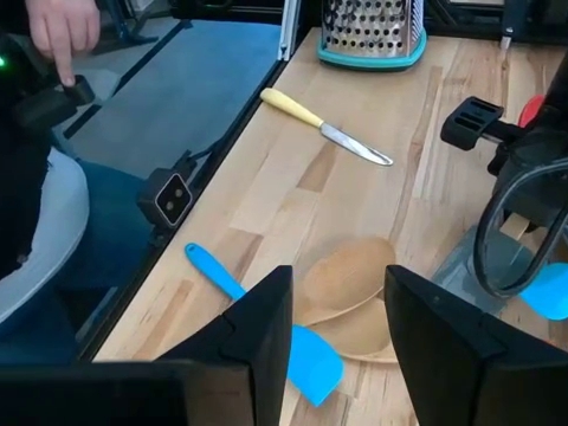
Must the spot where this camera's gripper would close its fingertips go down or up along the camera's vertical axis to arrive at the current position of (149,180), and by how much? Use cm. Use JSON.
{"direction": "up", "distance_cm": 5.1}

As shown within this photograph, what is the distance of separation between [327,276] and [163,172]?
0.197 m

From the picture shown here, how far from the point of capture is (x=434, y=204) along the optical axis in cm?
39.0

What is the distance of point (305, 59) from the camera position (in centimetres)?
58.9

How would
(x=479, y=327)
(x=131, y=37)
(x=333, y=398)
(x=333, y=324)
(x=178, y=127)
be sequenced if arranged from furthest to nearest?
(x=131, y=37)
(x=178, y=127)
(x=333, y=324)
(x=333, y=398)
(x=479, y=327)

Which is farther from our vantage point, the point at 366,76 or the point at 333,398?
the point at 366,76

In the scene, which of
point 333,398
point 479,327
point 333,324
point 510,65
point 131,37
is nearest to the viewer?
point 479,327

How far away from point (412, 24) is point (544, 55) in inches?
7.88

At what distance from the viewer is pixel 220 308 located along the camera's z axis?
0.357m

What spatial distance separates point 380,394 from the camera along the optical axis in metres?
0.290

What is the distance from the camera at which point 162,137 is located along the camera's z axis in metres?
1.800

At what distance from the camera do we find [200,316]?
0.355 metres

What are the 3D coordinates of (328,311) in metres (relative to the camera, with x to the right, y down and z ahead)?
(0.038, 0.083, 0.321)

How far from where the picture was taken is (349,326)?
321mm

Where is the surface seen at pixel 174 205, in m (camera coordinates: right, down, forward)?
(-0.112, -0.008, 0.406)

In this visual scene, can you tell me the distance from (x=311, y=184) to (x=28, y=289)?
13.93 inches

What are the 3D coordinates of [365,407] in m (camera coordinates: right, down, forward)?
(0.062, 0.147, 0.286)

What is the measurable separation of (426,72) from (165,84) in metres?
1.816

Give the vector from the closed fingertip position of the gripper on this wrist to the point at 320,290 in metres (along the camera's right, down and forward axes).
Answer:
(0.014, 0.050, 0.228)

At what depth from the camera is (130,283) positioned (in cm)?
38.8

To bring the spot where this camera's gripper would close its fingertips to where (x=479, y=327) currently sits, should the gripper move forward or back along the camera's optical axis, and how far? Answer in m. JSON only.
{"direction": "back", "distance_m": 0.042}

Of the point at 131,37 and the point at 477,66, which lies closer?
the point at 477,66

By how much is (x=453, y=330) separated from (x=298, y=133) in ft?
1.444

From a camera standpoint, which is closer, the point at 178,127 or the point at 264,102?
the point at 264,102

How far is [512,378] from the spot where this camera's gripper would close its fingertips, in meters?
0.060

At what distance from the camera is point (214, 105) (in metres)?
1.886

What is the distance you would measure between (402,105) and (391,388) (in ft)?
1.141
